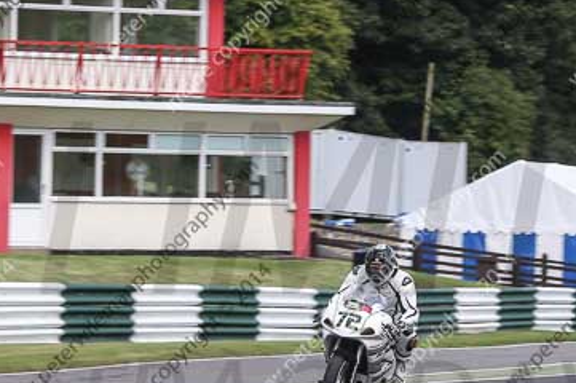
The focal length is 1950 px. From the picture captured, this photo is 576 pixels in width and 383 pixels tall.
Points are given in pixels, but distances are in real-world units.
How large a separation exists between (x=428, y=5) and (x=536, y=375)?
115ft

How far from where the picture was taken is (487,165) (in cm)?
5657

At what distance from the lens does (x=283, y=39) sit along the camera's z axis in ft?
155

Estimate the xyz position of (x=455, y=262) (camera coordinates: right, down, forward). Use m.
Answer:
(3.99, 1.69, 46.37)

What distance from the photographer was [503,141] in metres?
56.9

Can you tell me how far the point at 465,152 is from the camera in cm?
5242

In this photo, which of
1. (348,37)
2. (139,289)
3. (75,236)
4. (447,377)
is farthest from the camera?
(348,37)

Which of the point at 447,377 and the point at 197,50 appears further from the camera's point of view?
the point at 197,50

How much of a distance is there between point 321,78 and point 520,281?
729 cm

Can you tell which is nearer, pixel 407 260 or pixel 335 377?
pixel 335 377

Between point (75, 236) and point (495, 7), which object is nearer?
point (75, 236)

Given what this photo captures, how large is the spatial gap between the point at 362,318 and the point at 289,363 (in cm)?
853

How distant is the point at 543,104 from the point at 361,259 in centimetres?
4398

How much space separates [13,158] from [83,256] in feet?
8.68

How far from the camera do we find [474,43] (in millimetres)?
58616

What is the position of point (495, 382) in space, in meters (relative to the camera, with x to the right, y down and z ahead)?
(2.44, 2.24, 22.87)

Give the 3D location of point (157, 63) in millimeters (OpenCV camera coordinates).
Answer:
(-2723, -2677, 40753)

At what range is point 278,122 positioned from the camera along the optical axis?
41.9m

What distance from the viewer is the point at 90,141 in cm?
4075

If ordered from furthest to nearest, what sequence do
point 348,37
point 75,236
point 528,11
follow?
1. point 528,11
2. point 348,37
3. point 75,236

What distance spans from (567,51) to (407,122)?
642 centimetres

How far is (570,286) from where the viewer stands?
4688 cm

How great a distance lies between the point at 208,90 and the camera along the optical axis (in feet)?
136
